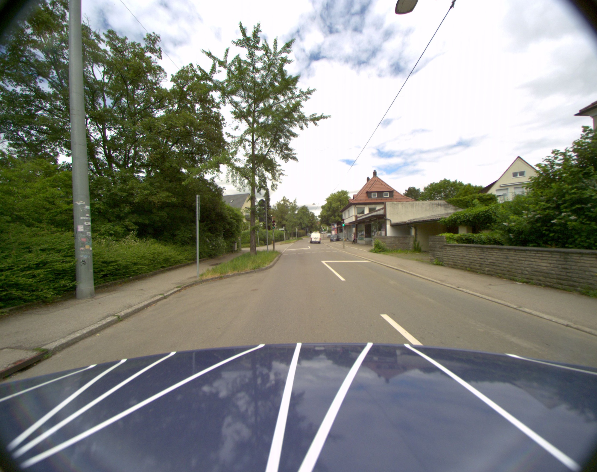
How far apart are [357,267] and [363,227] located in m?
24.2

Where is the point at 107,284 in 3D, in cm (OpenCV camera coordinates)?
(-596, 142, 649)

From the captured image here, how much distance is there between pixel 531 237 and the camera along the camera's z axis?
6.74 meters

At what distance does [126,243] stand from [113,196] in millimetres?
2071

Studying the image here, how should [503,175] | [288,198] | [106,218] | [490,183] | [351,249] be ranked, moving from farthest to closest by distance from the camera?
[288,198] > [490,183] > [503,175] > [351,249] > [106,218]

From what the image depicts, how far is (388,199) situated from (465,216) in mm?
25902

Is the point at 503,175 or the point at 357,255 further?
the point at 503,175

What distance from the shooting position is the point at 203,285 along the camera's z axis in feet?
24.9

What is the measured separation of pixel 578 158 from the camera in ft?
18.3

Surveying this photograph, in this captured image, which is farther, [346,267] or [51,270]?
[346,267]

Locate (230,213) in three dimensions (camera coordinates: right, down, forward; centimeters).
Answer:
(-505, -178, 1526)

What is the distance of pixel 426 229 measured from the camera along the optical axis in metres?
16.6

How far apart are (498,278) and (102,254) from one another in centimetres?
1199

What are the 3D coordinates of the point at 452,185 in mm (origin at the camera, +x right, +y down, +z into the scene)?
(51478, -17789, 70716)

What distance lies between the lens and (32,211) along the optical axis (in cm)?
637

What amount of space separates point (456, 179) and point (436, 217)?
70715 millimetres

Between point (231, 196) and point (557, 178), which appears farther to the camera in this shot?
point (231, 196)

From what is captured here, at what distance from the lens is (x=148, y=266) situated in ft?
27.0

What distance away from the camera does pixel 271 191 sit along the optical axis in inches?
499

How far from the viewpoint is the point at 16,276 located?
4197 mm

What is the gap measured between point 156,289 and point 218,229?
30.9 feet

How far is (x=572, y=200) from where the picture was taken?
5411mm

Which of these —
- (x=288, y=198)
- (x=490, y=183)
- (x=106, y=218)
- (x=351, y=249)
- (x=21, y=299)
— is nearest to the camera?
(x=21, y=299)
